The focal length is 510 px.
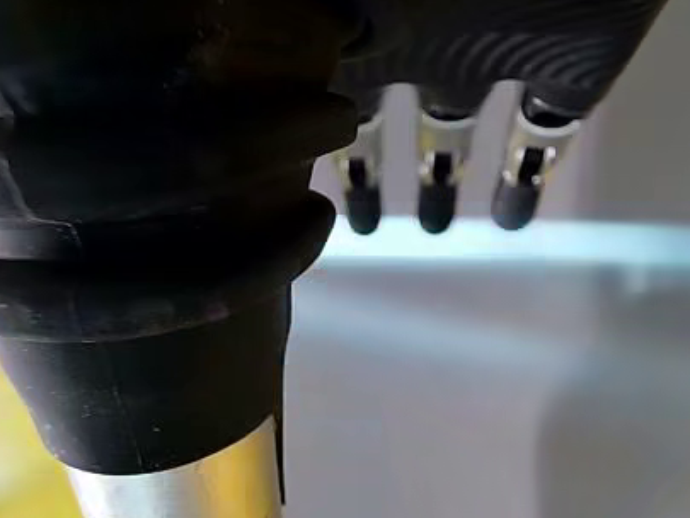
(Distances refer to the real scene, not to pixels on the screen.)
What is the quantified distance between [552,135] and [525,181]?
20 mm

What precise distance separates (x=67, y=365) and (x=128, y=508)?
28 millimetres

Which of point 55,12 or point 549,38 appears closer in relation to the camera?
point 55,12

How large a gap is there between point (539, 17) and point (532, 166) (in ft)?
0.248

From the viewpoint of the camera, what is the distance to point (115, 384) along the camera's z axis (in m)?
0.071

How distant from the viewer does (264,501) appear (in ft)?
0.292

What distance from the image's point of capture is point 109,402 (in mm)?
72

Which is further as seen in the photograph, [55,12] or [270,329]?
[270,329]

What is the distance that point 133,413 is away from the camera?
0.074 meters

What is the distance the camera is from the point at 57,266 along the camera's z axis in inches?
2.49

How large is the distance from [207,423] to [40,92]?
50 mm

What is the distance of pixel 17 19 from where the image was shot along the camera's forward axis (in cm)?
4.6

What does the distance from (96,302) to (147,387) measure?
0.66 inches

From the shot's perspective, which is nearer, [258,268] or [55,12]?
[55,12]

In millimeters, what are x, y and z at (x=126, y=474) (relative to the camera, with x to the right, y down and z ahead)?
(-34, 33, 79)

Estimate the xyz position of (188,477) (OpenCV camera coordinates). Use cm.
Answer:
(-2.5, 3.5, 8.1)

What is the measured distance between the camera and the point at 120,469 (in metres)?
0.078

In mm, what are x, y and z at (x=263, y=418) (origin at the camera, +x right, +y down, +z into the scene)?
(-14, 27, 85)

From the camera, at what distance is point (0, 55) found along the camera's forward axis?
4.8cm

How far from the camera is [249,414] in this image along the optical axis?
3.25 inches
